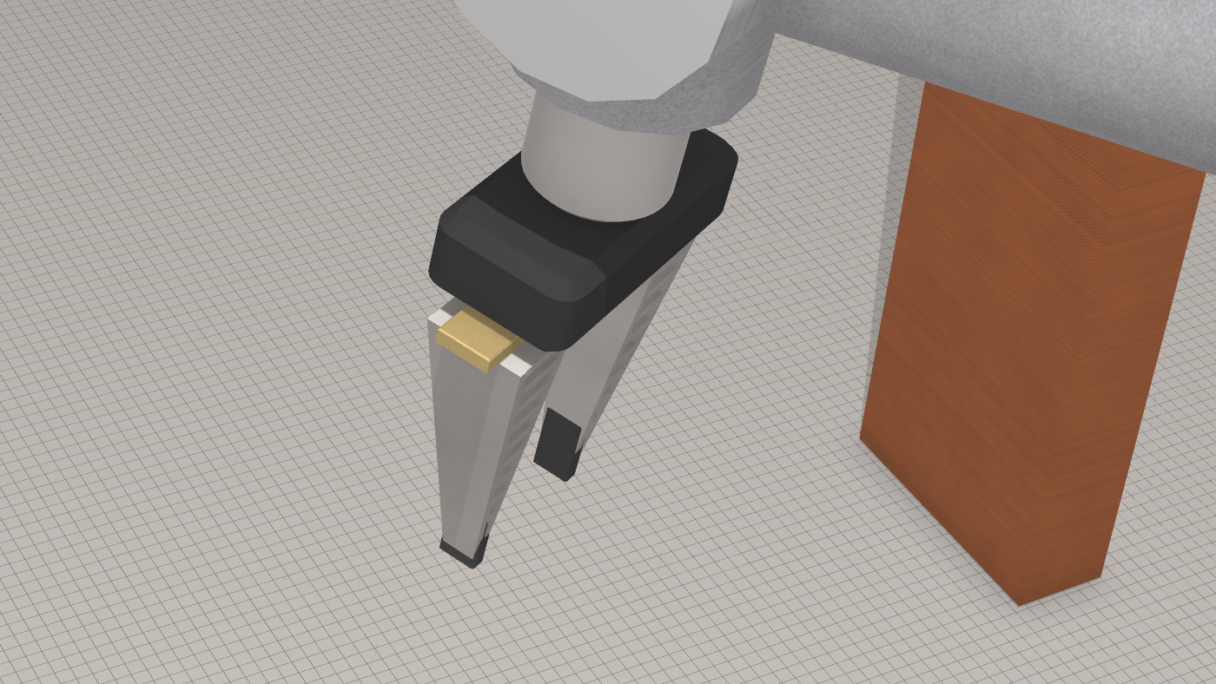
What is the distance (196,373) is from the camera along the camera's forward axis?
2692 mm

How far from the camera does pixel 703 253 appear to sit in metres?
2.918

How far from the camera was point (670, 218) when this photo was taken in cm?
87.7

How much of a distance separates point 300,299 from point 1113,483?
2.686 ft

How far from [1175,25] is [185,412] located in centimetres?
202.9

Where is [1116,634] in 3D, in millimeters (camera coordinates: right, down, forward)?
(448, 258, 2517)

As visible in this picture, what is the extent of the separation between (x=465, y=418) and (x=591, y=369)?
77 mm

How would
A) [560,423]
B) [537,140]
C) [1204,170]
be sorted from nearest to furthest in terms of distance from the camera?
[1204,170], [537,140], [560,423]

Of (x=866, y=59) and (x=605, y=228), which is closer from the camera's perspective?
(x=866, y=59)

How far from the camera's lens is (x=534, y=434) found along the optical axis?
8.744 feet

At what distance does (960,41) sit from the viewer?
729 millimetres

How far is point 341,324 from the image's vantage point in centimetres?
277.2

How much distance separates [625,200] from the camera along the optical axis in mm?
854

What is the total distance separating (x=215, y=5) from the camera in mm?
3215

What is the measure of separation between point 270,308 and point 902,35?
6.834 ft

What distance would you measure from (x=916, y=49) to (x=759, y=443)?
6.407 feet

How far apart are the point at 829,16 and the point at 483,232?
0.483 ft

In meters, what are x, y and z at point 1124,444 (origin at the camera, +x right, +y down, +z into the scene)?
(0.446, 0.089, 2.467)

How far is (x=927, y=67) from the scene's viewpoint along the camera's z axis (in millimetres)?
746

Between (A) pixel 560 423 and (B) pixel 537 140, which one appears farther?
(A) pixel 560 423

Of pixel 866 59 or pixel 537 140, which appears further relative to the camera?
pixel 537 140

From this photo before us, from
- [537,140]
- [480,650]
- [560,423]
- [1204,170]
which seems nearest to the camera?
[1204,170]

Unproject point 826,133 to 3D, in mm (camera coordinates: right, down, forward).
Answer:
(239, -228, 3117)
